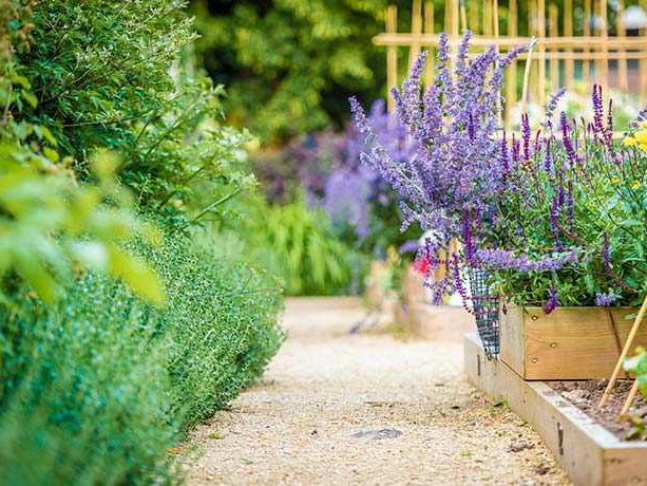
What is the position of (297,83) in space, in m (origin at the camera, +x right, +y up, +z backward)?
(-0.39, 2.37, -14.07)

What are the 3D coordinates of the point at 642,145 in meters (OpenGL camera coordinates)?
(1.14, 0.35, -3.34)

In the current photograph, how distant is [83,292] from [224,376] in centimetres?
97

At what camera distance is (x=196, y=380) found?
3134 mm

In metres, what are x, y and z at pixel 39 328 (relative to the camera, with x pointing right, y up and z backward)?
(-0.71, -0.21, -2.36)

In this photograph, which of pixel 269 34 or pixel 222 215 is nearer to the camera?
pixel 222 215

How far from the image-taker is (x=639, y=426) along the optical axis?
2.53 m

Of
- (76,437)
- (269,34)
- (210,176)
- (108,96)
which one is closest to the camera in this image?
(76,437)

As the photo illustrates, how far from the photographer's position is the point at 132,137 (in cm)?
412

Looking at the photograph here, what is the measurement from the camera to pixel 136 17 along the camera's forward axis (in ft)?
12.2

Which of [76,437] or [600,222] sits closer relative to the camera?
[76,437]

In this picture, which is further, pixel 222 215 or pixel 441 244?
pixel 222 215

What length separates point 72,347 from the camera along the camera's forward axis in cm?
231

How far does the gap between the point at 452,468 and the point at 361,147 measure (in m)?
5.85

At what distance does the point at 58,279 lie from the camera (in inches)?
92.7

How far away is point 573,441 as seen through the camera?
2690mm

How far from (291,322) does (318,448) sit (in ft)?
16.2

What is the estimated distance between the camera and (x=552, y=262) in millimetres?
3163

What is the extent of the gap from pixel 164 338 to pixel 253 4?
12.8 m

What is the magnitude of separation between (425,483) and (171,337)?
88 centimetres

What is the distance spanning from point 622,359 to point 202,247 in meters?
2.51

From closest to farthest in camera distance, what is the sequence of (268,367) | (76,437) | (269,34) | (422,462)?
1. (76,437)
2. (422,462)
3. (268,367)
4. (269,34)

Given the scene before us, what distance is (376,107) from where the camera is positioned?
7831mm
